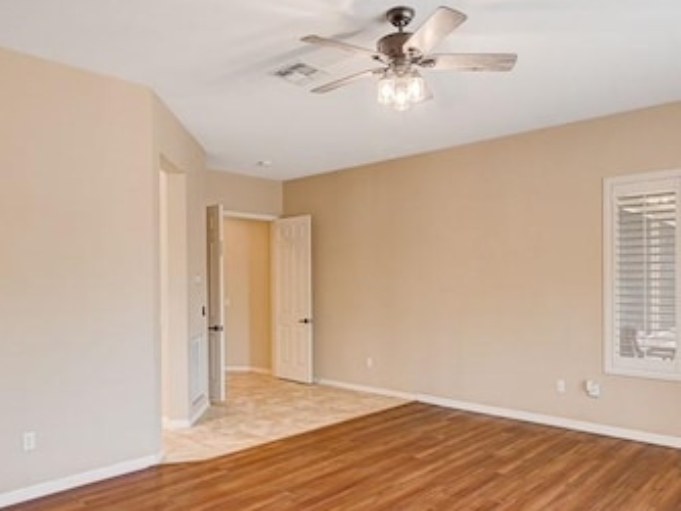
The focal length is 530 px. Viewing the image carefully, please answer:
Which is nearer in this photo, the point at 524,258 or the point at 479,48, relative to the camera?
the point at 479,48

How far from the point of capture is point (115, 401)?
12.4ft

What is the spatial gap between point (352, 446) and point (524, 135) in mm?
3444

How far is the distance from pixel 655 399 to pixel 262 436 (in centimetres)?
342

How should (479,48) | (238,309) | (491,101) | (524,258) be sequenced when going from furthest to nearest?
1. (238,309)
2. (524,258)
3. (491,101)
4. (479,48)

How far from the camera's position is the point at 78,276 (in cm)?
363

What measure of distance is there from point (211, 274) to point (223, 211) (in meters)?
1.04

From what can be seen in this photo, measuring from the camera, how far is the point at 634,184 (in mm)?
4757

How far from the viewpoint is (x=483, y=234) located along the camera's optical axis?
5.73m

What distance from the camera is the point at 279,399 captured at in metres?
6.26

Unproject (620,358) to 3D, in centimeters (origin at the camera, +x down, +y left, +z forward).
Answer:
(93, -248, 479)

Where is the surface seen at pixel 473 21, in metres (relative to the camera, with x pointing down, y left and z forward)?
(-1.30, -0.74, 3.10)

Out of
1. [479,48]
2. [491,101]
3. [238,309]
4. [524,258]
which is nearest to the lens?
[479,48]

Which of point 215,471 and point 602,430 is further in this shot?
point 602,430

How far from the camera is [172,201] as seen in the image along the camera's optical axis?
16.9ft

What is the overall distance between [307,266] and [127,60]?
4.07 m

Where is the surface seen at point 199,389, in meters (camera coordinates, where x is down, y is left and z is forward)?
(1.44, 1.51, 5.55)

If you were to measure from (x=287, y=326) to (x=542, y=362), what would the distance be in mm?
3563

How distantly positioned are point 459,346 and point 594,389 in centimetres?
142

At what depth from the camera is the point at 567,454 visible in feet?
14.0

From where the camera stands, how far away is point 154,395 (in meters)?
4.02

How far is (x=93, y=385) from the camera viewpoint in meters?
3.66
